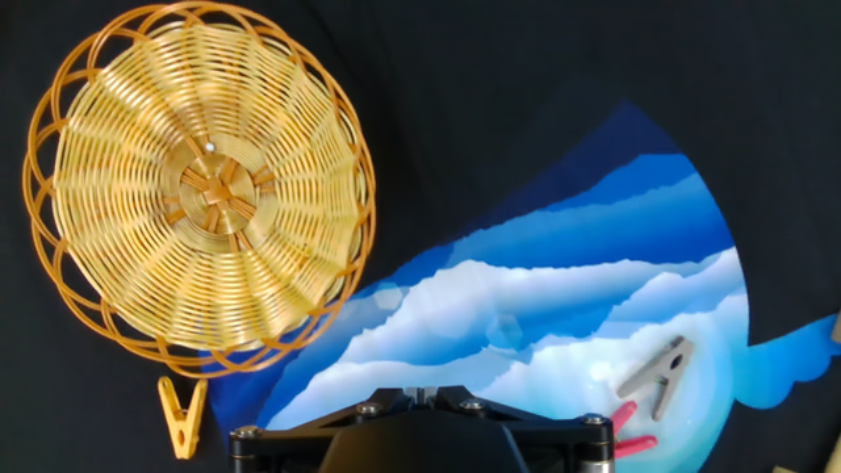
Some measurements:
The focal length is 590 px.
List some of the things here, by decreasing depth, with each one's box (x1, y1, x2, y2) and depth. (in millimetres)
1. yellow clothespin: [158, 377, 208, 460]; 405 mm
2. wicker basket: [22, 1, 375, 378]; 389 mm
3. red clothespin: [611, 401, 658, 460]; 385 mm
4. gray clothespin: [618, 336, 694, 422]; 377 mm

